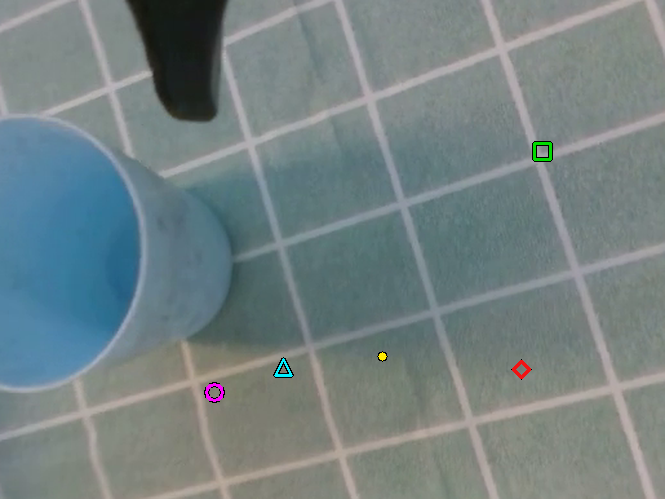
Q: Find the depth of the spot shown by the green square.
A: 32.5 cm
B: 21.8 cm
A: A: 32.5 cm
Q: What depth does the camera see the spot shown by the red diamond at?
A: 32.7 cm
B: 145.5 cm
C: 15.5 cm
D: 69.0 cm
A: A: 32.7 cm
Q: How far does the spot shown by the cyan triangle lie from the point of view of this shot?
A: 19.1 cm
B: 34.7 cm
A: B: 34.7 cm
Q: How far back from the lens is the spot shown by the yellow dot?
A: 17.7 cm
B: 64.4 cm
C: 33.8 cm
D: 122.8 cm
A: C: 33.8 cm
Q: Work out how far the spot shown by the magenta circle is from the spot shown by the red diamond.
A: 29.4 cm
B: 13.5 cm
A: B: 13.5 cm
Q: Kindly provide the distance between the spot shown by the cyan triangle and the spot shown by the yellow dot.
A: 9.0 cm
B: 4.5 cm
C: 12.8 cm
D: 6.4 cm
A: B: 4.5 cm
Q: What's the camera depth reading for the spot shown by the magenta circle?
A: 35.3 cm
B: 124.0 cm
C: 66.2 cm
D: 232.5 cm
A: A: 35.3 cm
